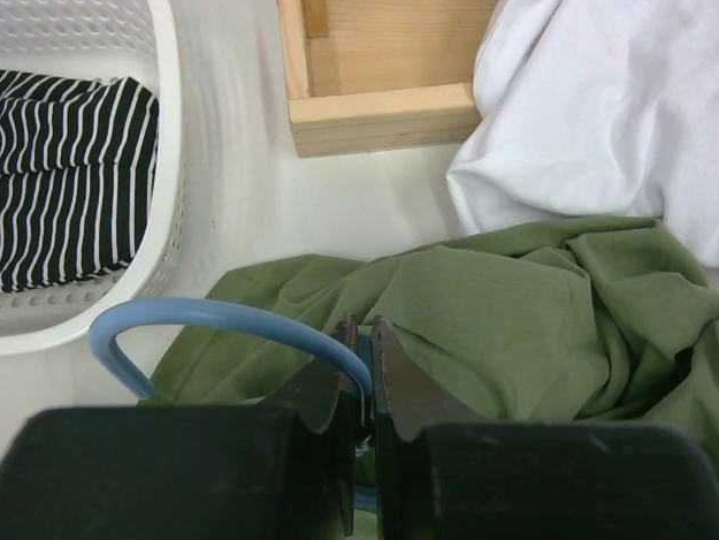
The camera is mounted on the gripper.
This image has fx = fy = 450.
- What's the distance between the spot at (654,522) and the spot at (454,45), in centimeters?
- roughly 37 cm
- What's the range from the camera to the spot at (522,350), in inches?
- roughly 8 in
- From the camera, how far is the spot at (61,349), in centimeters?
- roughly 30 cm
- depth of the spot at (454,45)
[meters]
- roughly 0.34 m
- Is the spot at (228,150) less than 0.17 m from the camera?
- no
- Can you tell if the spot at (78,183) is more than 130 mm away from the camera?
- yes
